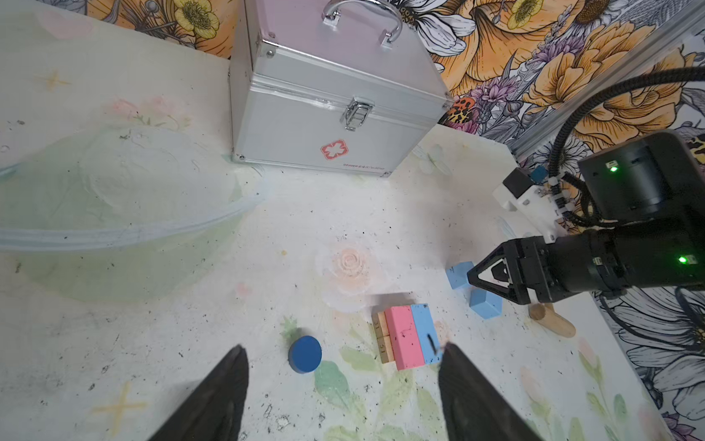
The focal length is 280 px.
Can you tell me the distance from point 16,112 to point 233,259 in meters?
0.250

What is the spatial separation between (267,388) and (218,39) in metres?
0.455

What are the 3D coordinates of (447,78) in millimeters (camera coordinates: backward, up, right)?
(-575, 276, 197)

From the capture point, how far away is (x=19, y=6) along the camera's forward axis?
0.313 metres

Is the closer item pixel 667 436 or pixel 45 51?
pixel 45 51

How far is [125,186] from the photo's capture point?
28.4cm

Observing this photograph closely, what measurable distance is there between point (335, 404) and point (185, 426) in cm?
25.8

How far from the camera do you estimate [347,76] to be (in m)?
0.287

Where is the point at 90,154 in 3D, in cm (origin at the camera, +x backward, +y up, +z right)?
(-28.1, 6.4, -26.9)

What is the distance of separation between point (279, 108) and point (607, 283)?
0.369 m

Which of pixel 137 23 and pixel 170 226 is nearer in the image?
pixel 170 226

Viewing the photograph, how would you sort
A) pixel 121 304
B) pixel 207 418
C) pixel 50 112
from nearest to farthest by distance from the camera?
pixel 207 418, pixel 121 304, pixel 50 112

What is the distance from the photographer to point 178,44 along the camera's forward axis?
0.400 m

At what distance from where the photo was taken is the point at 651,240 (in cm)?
25.5

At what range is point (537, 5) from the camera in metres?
0.483

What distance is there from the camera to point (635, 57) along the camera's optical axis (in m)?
0.605

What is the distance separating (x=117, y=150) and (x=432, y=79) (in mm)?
379

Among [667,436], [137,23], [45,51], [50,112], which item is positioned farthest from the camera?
[667,436]

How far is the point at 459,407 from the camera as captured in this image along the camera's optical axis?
0.085 meters

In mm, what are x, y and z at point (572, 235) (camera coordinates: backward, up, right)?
(-313, -14, 237)

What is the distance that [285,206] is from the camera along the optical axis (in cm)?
36.3

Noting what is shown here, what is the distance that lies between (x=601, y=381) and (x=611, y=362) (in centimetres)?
6.7

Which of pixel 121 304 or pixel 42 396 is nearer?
pixel 42 396
